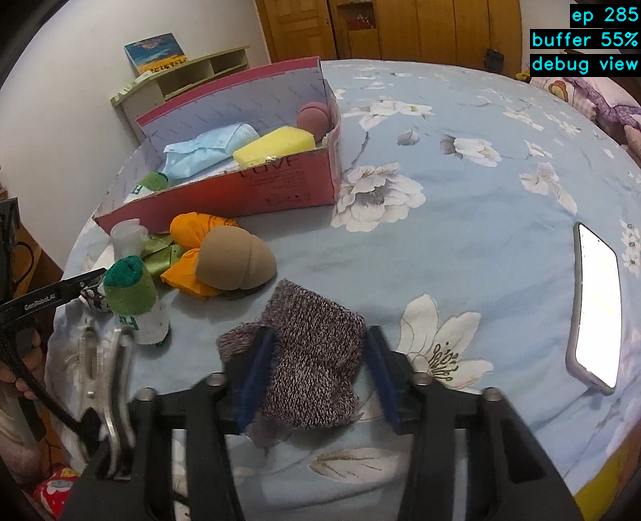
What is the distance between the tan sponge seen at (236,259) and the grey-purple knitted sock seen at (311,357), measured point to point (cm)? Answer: About 6.9 centimetres.
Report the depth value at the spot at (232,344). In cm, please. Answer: About 11.6 centimetres.
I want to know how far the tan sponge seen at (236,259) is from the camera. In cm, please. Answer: About 13.6 centimetres.
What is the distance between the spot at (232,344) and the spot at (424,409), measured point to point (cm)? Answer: About 9.4 centimetres.
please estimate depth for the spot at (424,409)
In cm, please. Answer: About 6.3 centimetres.
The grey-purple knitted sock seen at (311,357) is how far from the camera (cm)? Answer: About 10.9 centimetres.
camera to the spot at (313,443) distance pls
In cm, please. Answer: About 10.3 centimetres.
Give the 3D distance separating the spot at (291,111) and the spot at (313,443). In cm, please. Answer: About 32.9 centimetres.
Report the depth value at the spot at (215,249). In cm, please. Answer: About 13.4 centimetres.
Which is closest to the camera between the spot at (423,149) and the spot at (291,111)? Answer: The spot at (423,149).
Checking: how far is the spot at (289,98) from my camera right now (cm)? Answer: About 24.5 centimetres.
